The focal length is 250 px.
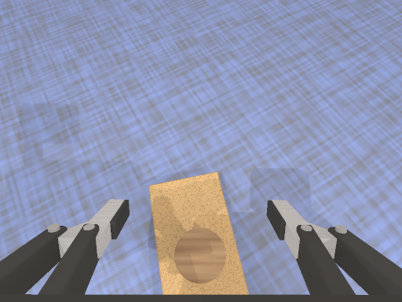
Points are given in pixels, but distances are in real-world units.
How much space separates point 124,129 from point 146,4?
190mm

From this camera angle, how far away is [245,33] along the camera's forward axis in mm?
309

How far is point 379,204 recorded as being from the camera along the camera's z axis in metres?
0.219

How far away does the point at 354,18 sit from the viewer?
32.0 centimetres

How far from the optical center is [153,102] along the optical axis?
26.6cm

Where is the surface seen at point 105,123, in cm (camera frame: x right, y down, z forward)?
(-9.6, -2.7, 25.5)

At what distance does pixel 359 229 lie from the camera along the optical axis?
21.0 centimetres

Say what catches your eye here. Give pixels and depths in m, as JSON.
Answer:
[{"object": "box", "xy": [184, 215], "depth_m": 0.195}, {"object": "cylinder", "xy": [200, 255], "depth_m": 0.147}]

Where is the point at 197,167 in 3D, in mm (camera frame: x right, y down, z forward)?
(-3, 15, 234)

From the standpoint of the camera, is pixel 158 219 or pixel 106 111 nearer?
pixel 158 219

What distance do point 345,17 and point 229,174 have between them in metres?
0.261

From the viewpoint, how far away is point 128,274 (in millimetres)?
197

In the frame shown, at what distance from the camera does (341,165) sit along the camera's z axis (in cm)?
23.4

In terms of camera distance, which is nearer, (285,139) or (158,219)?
(158,219)

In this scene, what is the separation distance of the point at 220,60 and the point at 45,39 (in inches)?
8.47

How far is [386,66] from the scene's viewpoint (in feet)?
0.936

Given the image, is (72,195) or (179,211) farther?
(72,195)

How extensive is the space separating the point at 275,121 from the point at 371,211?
114 millimetres
